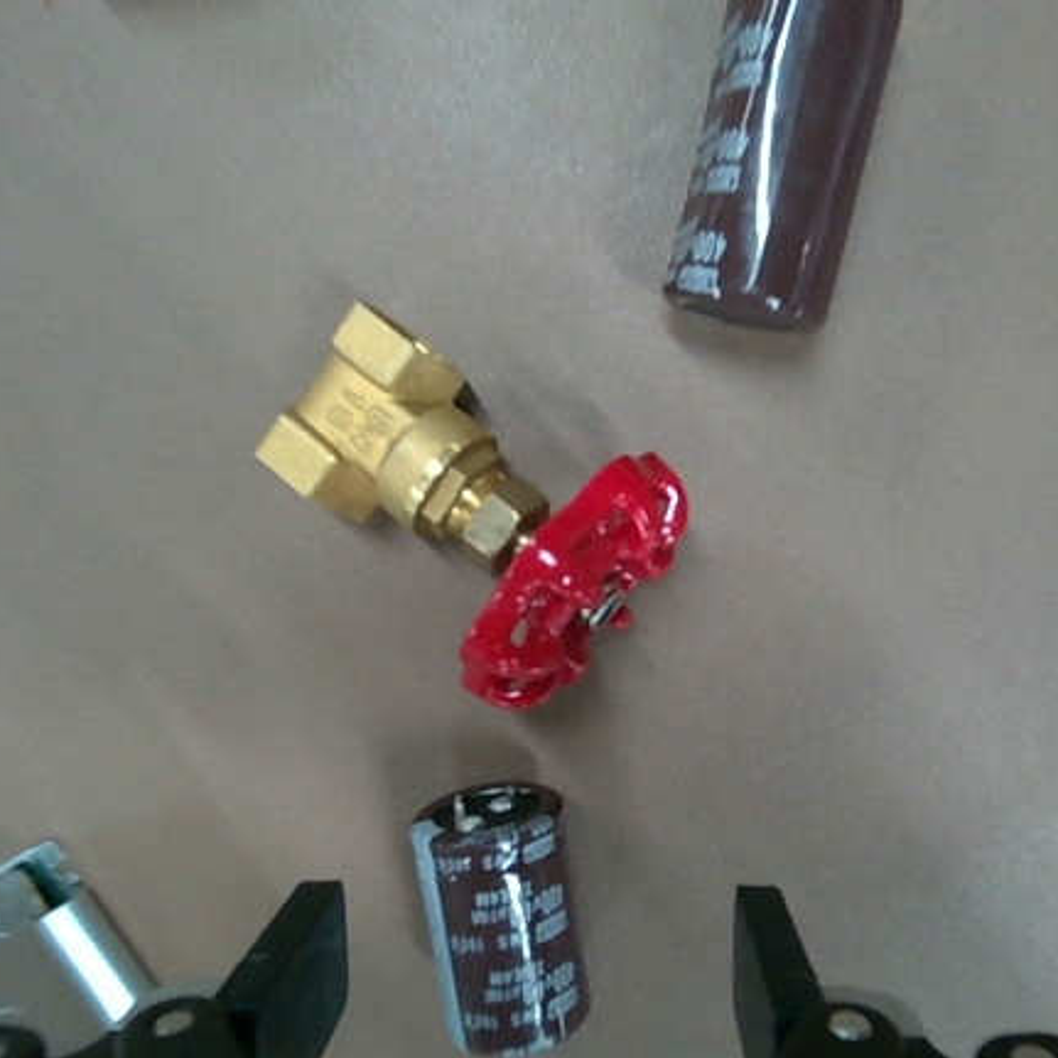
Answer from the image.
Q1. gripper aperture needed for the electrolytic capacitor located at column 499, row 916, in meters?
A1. 0.027m

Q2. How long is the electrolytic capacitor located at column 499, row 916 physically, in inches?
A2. 2.1in

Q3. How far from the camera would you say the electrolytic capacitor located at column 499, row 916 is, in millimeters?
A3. 178mm

